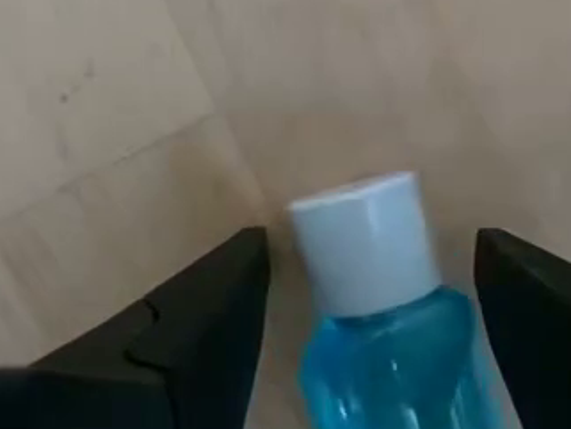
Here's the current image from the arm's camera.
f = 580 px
sensor-to-white cap distance	4 inches.
